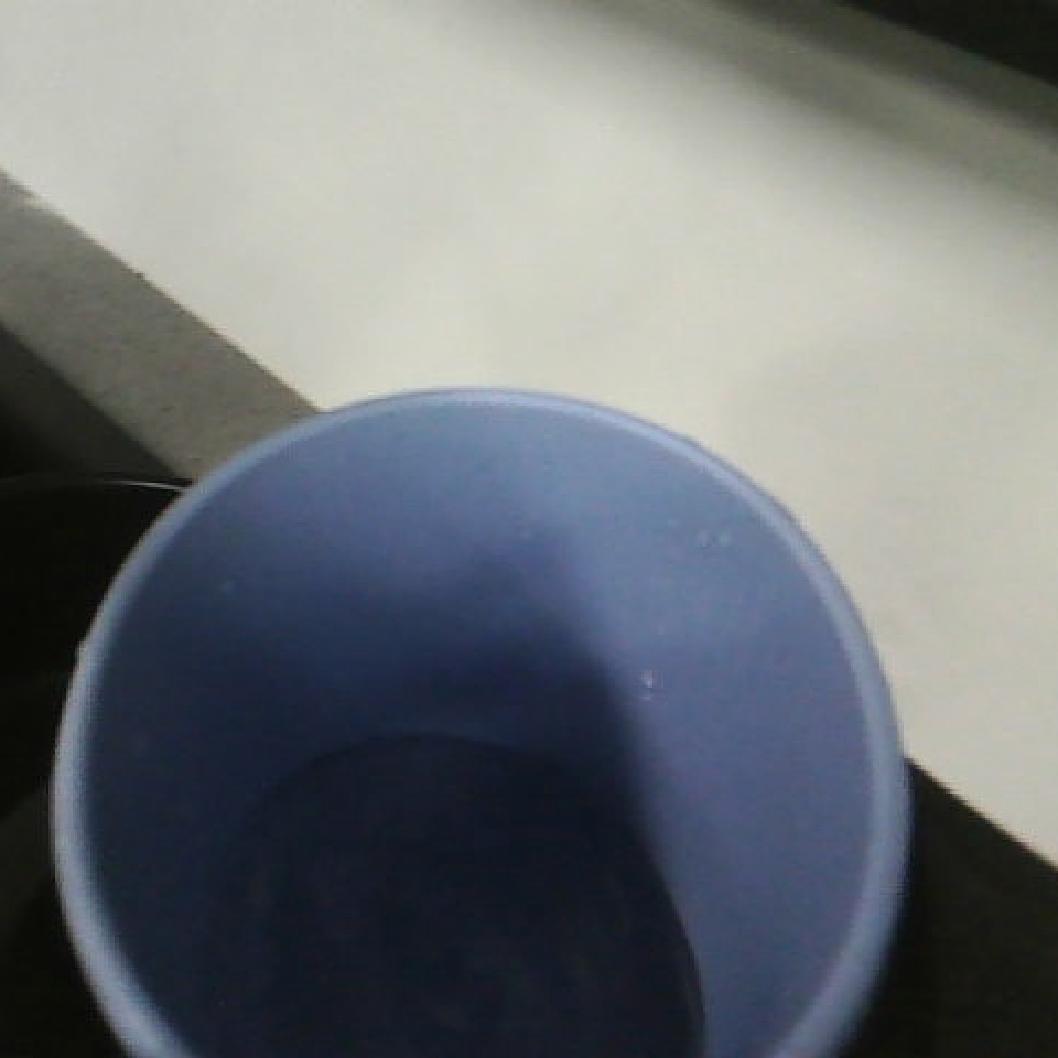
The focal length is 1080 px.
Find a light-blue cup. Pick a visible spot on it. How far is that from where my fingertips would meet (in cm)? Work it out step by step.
Where the fingertips would meet: at (488, 799), depth ≈ 11.7 cm
Light-blue cup: at (497, 574), depth ≈ 13.4 cm
Forward = object depth − fingertip depth = 13.4 − 11.7 = 1.7 cm
Right of the fingertips ≈ 0.1 cm
Down from the fingertips ≈ -2.3 cm
Straight-line distance = √(forward² + right² + down²) = √(1.7² + 0.1² + (-2.3)²) = 2.9 cm
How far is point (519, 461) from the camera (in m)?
0.12
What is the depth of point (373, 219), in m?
0.50
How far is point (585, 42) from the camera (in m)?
0.39
